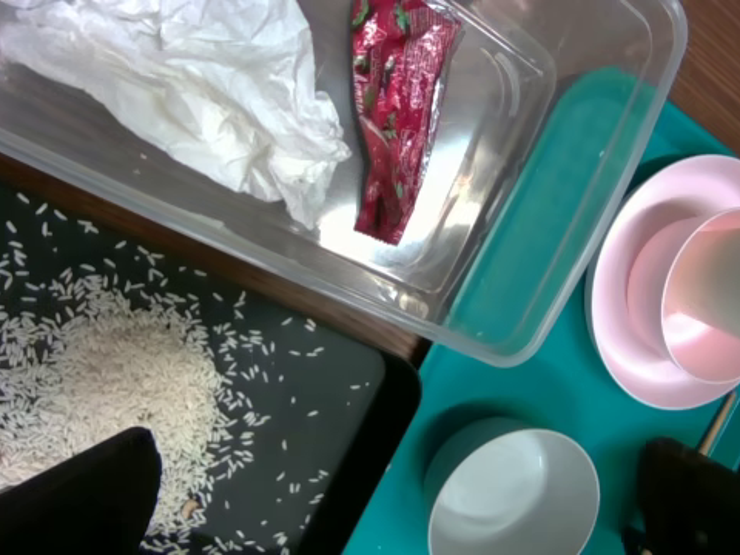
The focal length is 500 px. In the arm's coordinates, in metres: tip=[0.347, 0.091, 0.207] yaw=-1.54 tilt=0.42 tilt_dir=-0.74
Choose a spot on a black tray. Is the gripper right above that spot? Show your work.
Black tray: at (349, 440)
Spot straight below the gripper: (295, 284)
Offset right in the picture ≈ 0.033 m
Offset up in the picture ≈ -0.106 m
Picture right, in the arm's axes = (cos(yaw), sin(yaw)) = (cos(-1.54), sin(-1.54)) = (0.031, -1.000)
Picture up, in the arm's axes = (-sin(yaw), cos(yaw)) = (1.000, 0.031)
Move = offset right × picture right + offset up × picture up = 0.033 × (0.031, -1.000) + (-0.106) × (1.000, 0.031) = (-0.105, -0.036) m
New position = tip + move = (0.347, 0.091) + (-0.105, -0.036) = (0.242, 0.055) m
Length of the move = √((-0.105)² + (-0.036)²) = 0.111 m
Lined up (within 0.02 m)? 0.111 ≥ 0.02, so no
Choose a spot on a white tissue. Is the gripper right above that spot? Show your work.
White tissue: at (195, 67)
Spot straight below the gripper: (295, 284)
Offset right in the picture ≈ -0.047 m
Offset up in the picture ≈ 0.109 m
Picture right, in the arm's axes = (cos(yaw), sin(yaw)) = (cos(-1.54), sin(-1.54)) = (0.031, -1.000)
Picture up, in the arm's axes = (-sin(yaw), cos(yaw)) = (1.000, 0.031)
Move = offset right × picture right + offset up × picture up = -0.047 × (0.031, -1.000) + 0.109 × (1.000, 0.031) = (0.108, 0.050) m
New position = tip + move = (0.347, 0.091) + (0.108, 0.050) = (0.455, 0.141) m
Length of the move = √(0.108² + 0.050²) = 0.119 m
Lined up (within 0.02 m)? 0.119 ≥ 0.02, so no
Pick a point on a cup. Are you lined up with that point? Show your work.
Cup: at (511, 484)
Spot straight below the gripper: (295, 284)
Offset right in the picture ≈ 0.151 m
Offset up in the picture ≈ -0.156 m
Picture right, in the arm's axes = (cos(yaw), sin(yaw)) = (cos(-1.54), sin(-1.54)) = (0.031, -1.000)
Picture up, in the arm's axes = (-sin(yaw), cos(yaw)) = (1.000, 0.031)
Move = offset right × picture right + offset up × picture up = 0.151 × (0.031, -1.000) + (-0.156) × (1.000, 0.031) = (-0.151, -0.156) m
New position = tip + move = (0.347, 0.091) + (-0.151, -0.156) = (0.196, -0.065) m
Length of the move = √((-0.151)² + (-0.156)²) = 0.217 m
Lined up (within 0.02 m)? 0.217 ≥ 0.02, so no
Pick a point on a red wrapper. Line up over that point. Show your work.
Red wrapper: at (404, 36)
Spot straight below the gripper: (295, 284)
Offset right in the picture ≈ 0.055 m
Offset up in the picture ≈ 0.131 m
Picture right, in the arm's axes = (cos(yaw), sin(yaw)) = (cos(-1.54), sin(-1.54)) = (0.031, -1.000)
Picture up, in the arm's axes = (-sin(yaw), cos(yaw)) = (1.000, 0.031)
Move = offset right × picture right + offset up × picture up = 0.055 × (0.031, -1.000) + 0.131 × (1.000, 0.031) = (0.133, -0.051) m
New position = tip + move = (0.347, 0.091) + (0.133, -0.051) = (0.480, 0.040) m
Length of the move = √(0.133² + (-0.051)²) = 0.142 m
Lined up before moving (within 0.02 m)? 0.142 ≥ 0.02, so no
